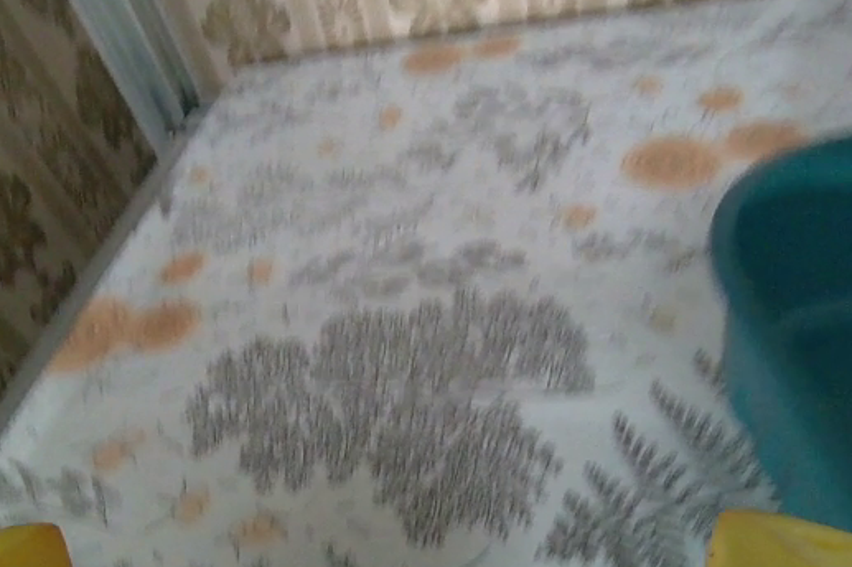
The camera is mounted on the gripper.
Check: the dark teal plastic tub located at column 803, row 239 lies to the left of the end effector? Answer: No
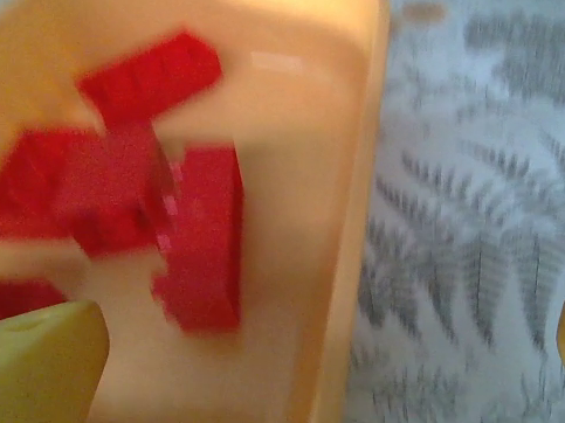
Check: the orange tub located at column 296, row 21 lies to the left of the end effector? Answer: Yes
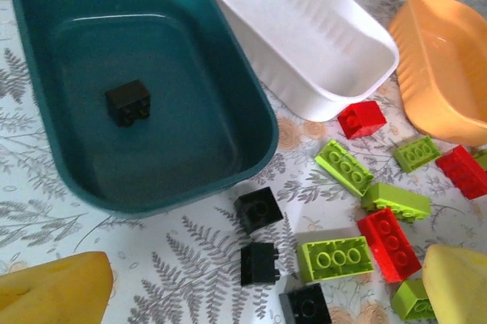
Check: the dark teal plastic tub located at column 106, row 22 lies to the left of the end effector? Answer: Yes
